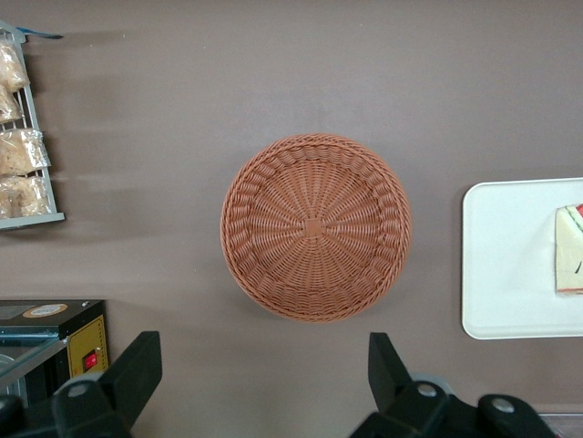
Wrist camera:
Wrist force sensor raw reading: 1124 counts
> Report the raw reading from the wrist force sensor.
1124 counts
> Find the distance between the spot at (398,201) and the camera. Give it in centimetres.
about 52.9 centimetres
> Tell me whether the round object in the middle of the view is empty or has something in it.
It's empty.
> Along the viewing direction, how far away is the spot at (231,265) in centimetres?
about 55.8 centimetres
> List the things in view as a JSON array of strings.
["round woven wicker basket", "white rectangular tray", "pale wedge-shaped food item", "rack holding bagged items", "black and yellow machine with a red switch", "black gripper fingers"]
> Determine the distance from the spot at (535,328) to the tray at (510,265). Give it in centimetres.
about 11.9 centimetres
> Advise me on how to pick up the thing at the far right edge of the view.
Grip it lightly by its sides, as it looks soft and could be squashed.
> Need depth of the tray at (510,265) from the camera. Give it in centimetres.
about 58.8 centimetres
